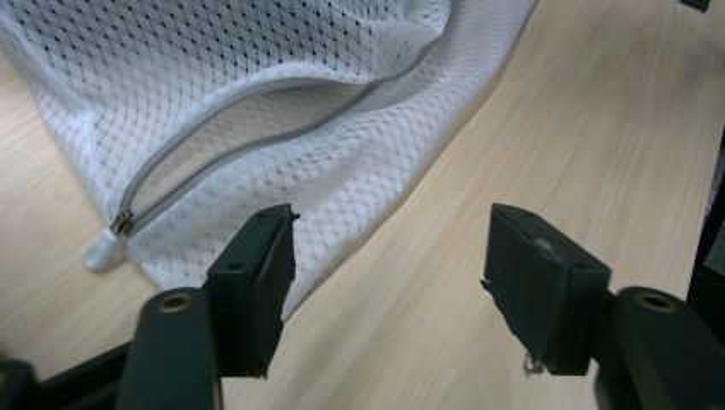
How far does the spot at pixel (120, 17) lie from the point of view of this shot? 19.1cm
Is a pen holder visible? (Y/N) N
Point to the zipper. (247, 149)
